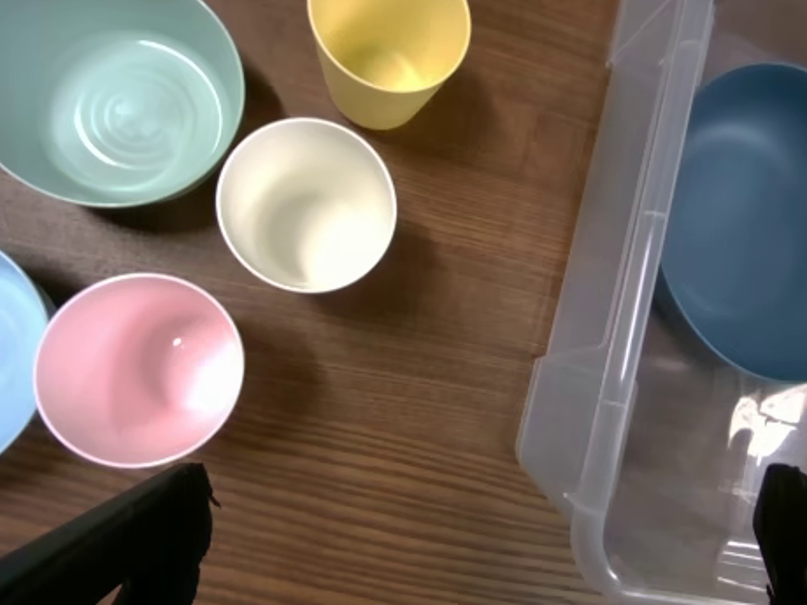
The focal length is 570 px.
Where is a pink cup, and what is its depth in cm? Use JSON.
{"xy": [141, 353], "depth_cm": 29.4}
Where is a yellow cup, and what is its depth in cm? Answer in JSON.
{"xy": [390, 18], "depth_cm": 32.2}
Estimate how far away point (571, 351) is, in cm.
32.5
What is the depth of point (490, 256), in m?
0.357
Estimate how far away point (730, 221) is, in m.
0.399
